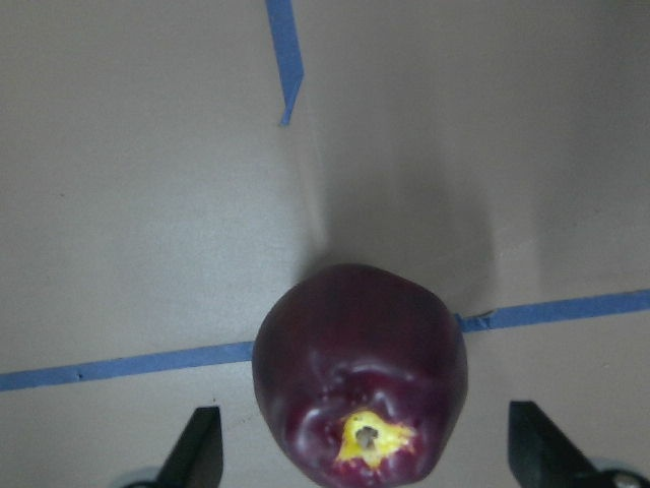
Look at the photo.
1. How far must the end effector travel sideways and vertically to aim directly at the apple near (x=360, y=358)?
Left: 0.1 inches, up: 0.9 inches
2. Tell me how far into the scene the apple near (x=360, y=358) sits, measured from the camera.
5.8 inches
